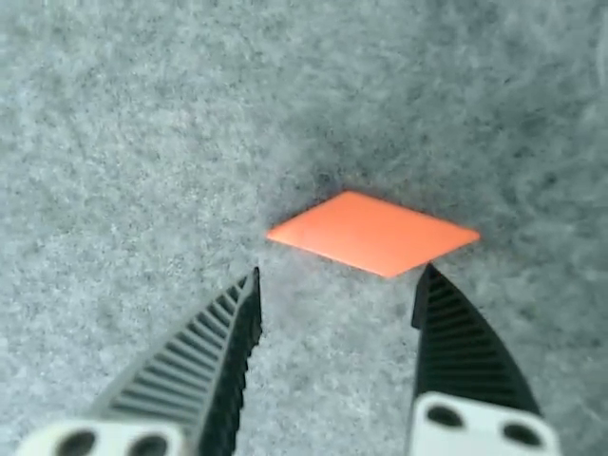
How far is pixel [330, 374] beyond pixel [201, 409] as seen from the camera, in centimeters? 9.7
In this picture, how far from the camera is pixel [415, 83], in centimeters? 14.8
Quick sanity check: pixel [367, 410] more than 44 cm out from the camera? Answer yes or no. No.
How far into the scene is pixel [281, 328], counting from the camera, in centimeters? 17.2
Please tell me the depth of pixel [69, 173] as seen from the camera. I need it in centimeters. 16.3
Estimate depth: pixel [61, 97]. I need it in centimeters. 15.7
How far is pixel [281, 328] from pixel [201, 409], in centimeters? 9.5
